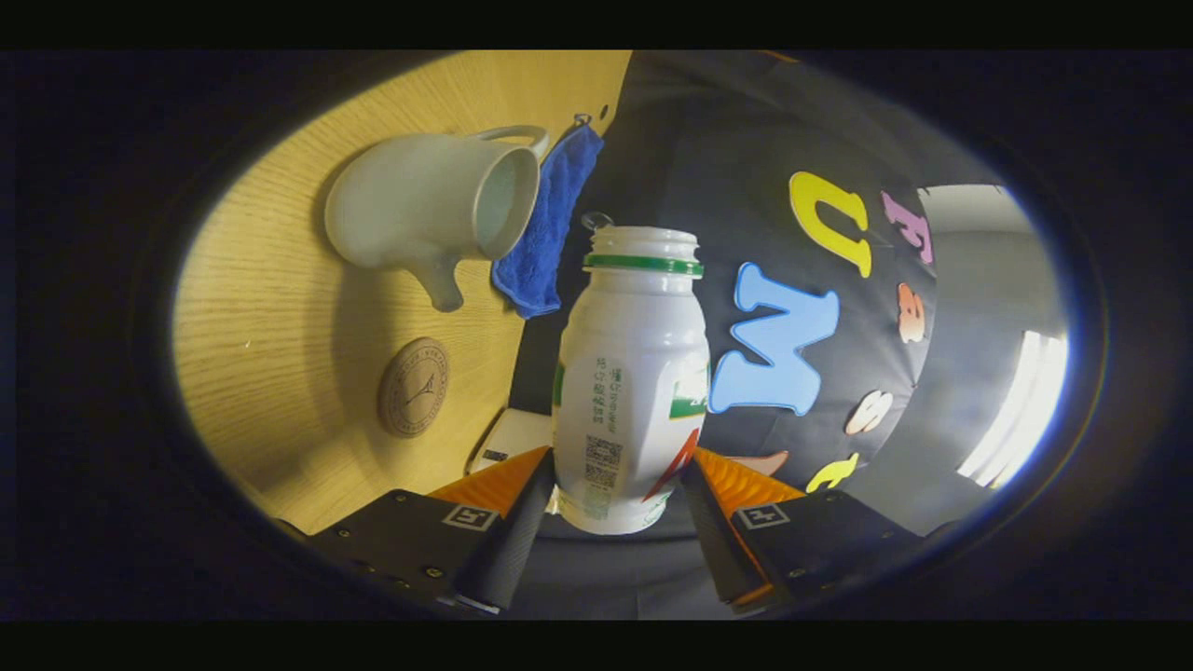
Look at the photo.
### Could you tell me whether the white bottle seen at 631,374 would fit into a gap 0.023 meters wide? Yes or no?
no

